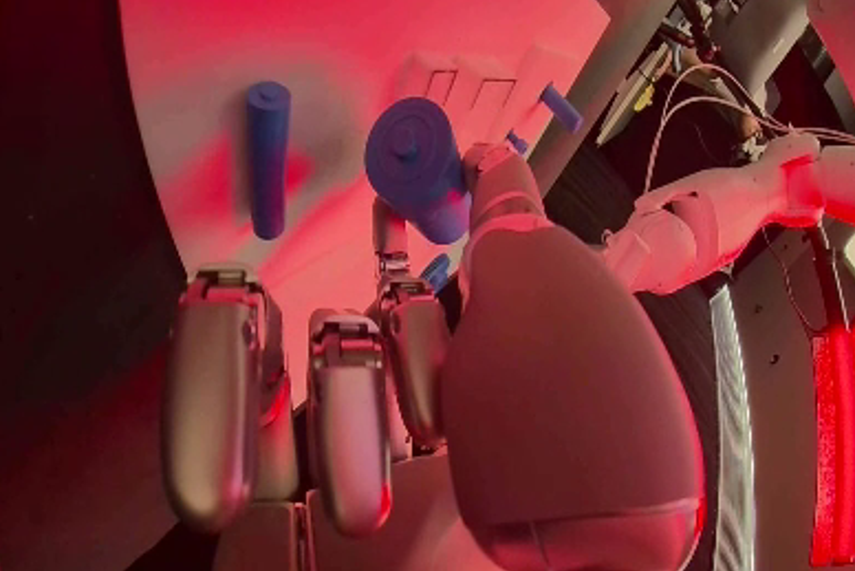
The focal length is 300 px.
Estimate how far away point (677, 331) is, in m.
1.960
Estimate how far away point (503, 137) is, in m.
0.246
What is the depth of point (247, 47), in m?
0.065
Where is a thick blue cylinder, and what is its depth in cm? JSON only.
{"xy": [267, 104], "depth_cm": 7.2}
